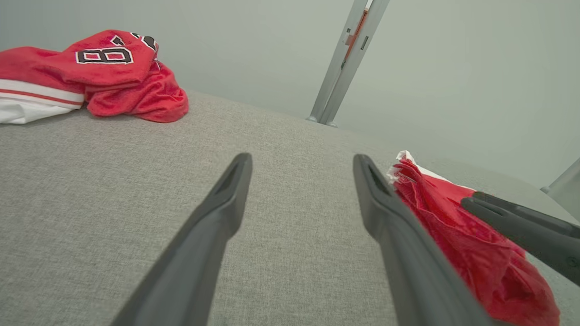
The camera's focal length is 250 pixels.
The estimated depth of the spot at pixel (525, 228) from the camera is 16.0 centimeters.
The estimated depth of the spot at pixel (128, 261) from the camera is 17.9 centimeters.
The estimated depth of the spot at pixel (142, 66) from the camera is 28.5 centimeters.
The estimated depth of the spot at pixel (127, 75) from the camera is 27.3 centimeters.
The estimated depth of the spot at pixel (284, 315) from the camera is 18.4 centimeters.
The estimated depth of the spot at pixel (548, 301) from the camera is 20.8 centimeters.
